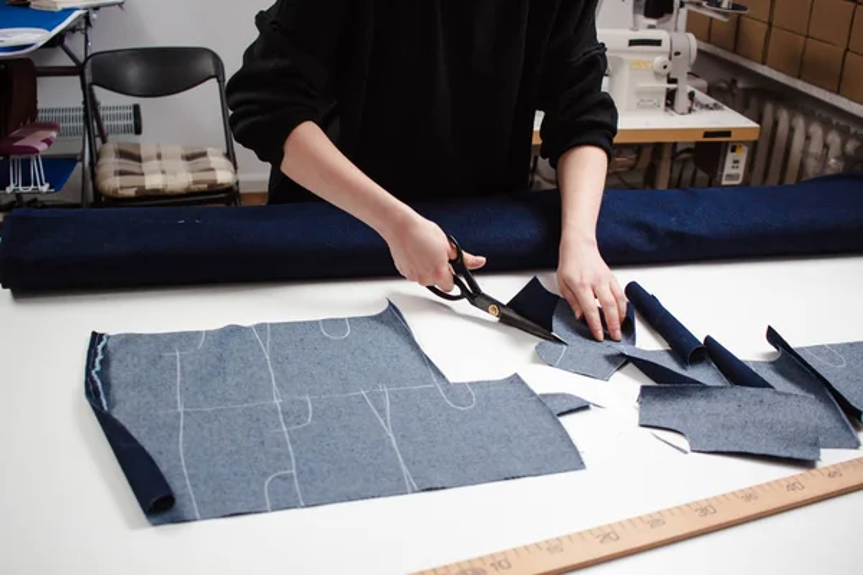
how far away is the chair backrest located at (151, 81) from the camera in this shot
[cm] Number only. 358.8
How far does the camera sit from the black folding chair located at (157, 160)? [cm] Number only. 354.6
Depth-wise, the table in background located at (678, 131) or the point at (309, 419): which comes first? point at (309, 419)
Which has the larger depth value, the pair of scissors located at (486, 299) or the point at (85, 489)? pair of scissors located at (486, 299)
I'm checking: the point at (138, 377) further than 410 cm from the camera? no
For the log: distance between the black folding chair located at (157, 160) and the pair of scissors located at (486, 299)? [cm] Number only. 182.0
